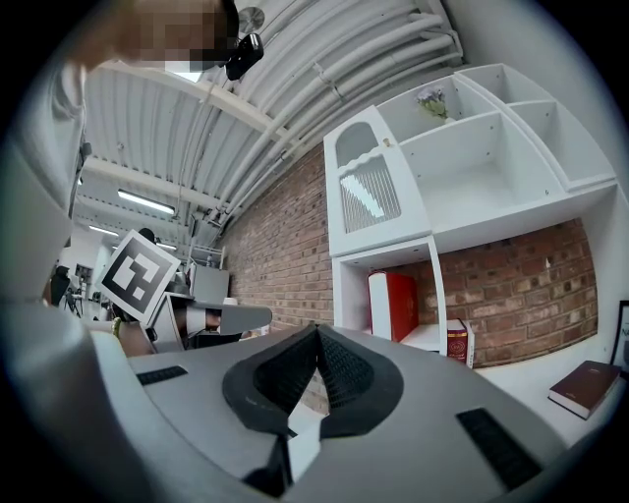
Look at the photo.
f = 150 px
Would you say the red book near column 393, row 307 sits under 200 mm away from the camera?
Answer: no
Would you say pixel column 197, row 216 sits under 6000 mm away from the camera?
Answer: yes
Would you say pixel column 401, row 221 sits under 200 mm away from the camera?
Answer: no
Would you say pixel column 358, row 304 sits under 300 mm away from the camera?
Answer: no
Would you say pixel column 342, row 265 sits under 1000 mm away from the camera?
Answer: yes
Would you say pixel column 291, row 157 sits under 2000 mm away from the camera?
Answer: yes
